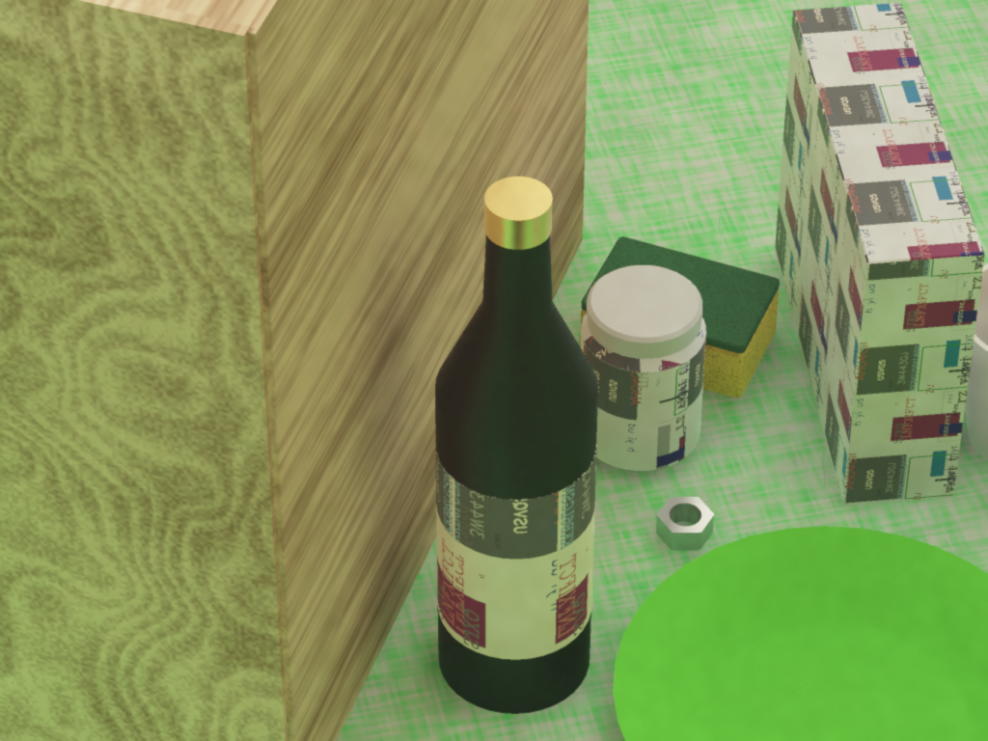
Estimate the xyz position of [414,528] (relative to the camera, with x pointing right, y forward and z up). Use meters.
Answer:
(-0.040, 1.767, -0.080)

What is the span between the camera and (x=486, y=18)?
5.509 feet

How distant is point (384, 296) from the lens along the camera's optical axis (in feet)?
5.30

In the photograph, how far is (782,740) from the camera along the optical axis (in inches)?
67.27

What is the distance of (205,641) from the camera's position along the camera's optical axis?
1609mm

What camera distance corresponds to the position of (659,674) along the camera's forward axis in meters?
1.73

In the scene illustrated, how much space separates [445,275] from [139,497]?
23.0 centimetres

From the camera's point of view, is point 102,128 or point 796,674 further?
point 796,674

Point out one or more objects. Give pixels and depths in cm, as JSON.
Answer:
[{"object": "box", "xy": [876, 254], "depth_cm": 171.9}, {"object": "nut", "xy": [686, 513], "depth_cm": 181.9}]

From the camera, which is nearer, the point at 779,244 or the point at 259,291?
the point at 259,291

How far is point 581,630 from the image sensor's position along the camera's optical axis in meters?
1.71

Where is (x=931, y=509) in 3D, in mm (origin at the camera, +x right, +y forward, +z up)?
(229, 1830, -73)

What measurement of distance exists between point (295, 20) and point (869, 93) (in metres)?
0.49

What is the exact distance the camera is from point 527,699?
1720 mm

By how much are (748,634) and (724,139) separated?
1.305ft

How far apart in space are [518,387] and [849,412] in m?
0.27

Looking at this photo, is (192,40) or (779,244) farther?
(779,244)

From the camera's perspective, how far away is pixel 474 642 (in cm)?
169.9
